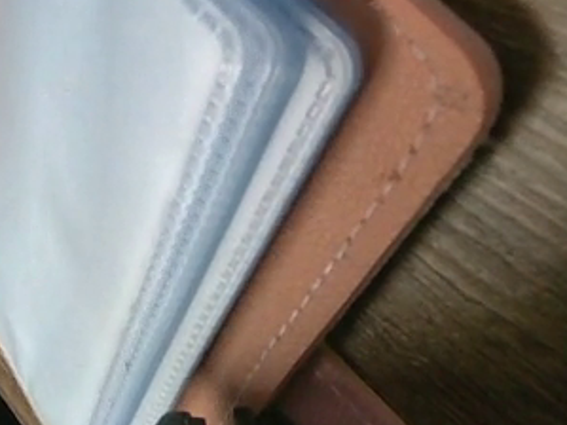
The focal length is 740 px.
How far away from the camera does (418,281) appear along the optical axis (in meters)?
0.070

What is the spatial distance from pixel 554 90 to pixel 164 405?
2.48 inches

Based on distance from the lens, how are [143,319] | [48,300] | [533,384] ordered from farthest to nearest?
1. [48,300]
2. [143,319]
3. [533,384]

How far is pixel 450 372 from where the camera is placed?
0.071m

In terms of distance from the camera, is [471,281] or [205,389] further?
[205,389]

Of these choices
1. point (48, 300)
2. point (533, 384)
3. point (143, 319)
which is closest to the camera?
point (533, 384)

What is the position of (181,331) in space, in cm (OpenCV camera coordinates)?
(-1.2, 1.4, 8.5)

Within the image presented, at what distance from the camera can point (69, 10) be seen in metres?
0.077

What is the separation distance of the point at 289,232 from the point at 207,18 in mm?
22

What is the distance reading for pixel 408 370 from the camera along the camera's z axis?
7.5 cm

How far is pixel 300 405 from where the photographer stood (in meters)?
0.085

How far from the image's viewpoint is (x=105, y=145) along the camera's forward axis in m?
0.080

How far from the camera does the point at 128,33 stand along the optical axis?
6.9cm

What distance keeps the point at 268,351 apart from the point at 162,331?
0.013 metres

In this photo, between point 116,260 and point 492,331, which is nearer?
point 492,331

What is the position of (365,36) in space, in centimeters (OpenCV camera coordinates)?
(0.6, -1.4, 5.8)

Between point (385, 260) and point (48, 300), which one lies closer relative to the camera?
point (385, 260)

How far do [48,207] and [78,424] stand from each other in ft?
0.118

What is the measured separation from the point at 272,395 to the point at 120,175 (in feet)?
0.099

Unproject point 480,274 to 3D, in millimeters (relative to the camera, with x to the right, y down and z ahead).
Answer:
(17, 5, 65)

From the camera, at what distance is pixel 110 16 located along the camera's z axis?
71 mm

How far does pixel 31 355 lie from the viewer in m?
0.120

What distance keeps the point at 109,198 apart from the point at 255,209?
2.2 centimetres
